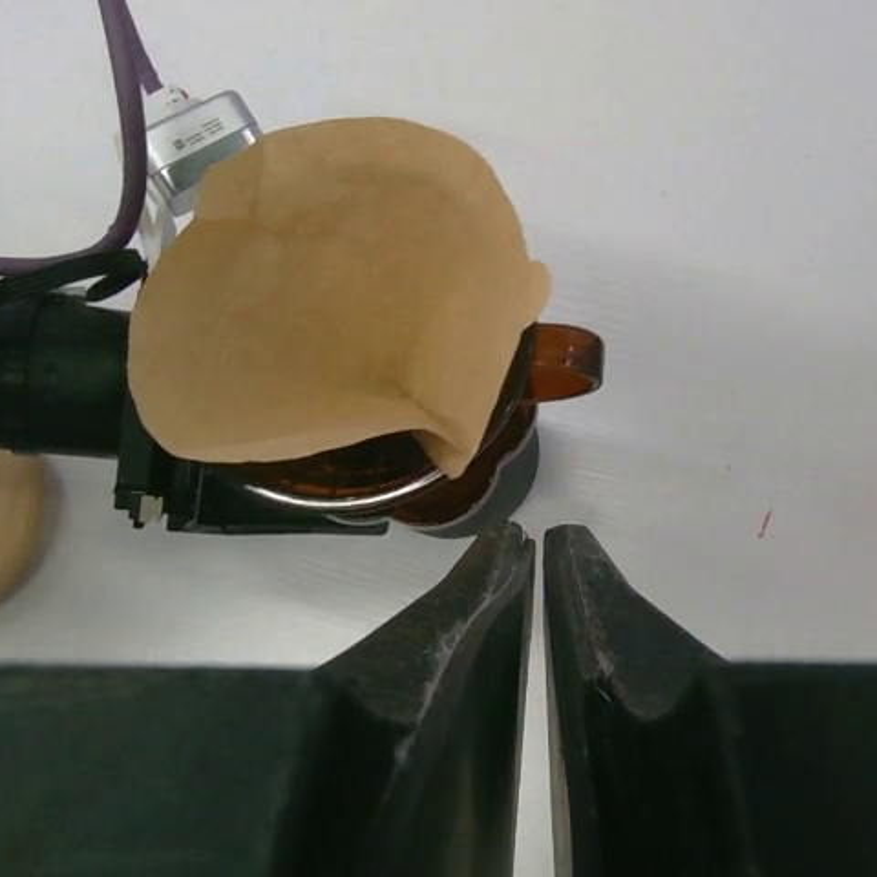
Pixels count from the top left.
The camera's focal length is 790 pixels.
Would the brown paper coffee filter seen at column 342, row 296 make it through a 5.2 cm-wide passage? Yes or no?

no

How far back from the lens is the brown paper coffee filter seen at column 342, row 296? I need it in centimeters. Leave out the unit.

19.9

